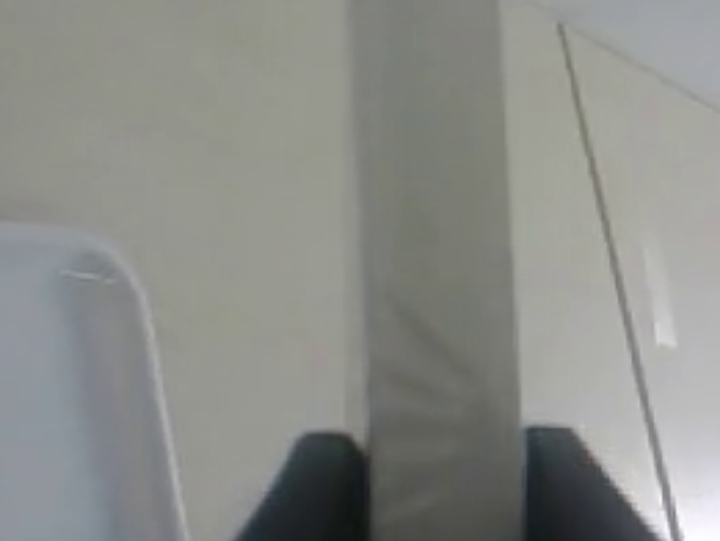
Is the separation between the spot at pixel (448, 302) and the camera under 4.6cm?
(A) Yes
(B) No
B
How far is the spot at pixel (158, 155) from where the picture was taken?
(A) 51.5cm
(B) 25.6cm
A
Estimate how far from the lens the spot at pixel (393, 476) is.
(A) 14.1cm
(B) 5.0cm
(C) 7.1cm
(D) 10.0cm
D
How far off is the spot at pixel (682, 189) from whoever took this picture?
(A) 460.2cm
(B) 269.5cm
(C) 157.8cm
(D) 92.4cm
D
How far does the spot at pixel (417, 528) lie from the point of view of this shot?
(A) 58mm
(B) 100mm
B
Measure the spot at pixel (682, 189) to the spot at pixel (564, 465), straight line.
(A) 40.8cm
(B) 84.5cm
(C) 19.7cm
B
